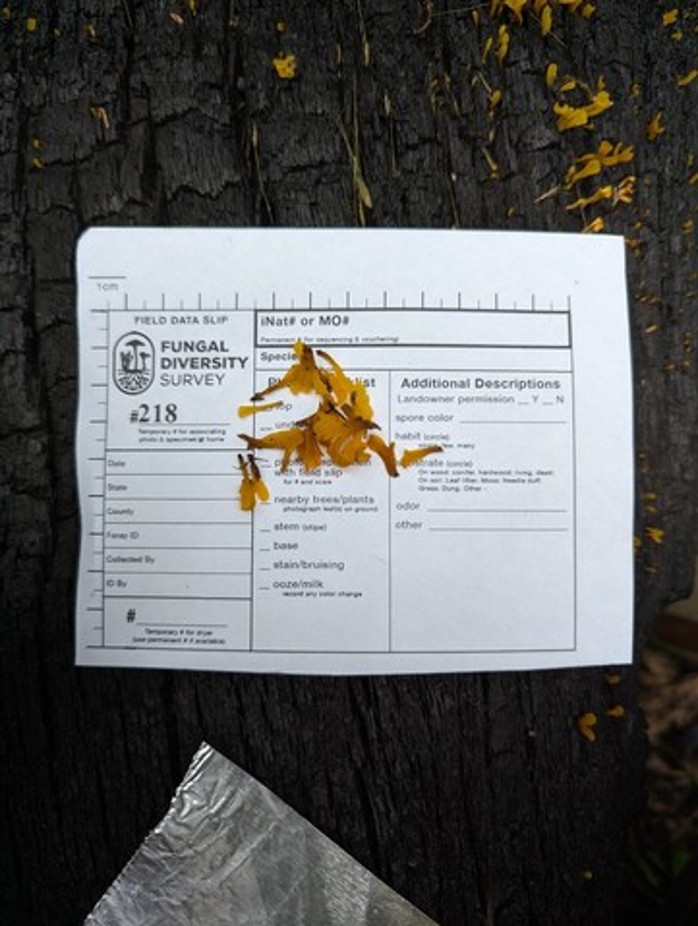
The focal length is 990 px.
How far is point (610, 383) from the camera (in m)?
0.258
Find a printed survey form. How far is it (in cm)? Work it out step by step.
Location: (362, 526)
Endpoints: (80, 445), (633, 461)
Size in the image = sqrt((633 - 80)**2 + (461 - 445)**2) = 553 px
Physical size ~ 14.3 cm
Depth = focal length * physical size / size in the image = 990 * 14.3 / 553 = 25.6 cm
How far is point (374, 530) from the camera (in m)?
0.256
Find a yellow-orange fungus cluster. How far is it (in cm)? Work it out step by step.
Location: (321, 428)
Endpoints: (240, 437), (439, 447)
Size in the image = sqrt((439 - 240)**2 + (447 - 437)**2) = 199 px
Physical size ~ 5.1 cm
Depth = focal length * physical size / size in the image = 990 * 5.1 / 199 = 25.4 cm
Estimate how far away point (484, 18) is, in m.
0.256
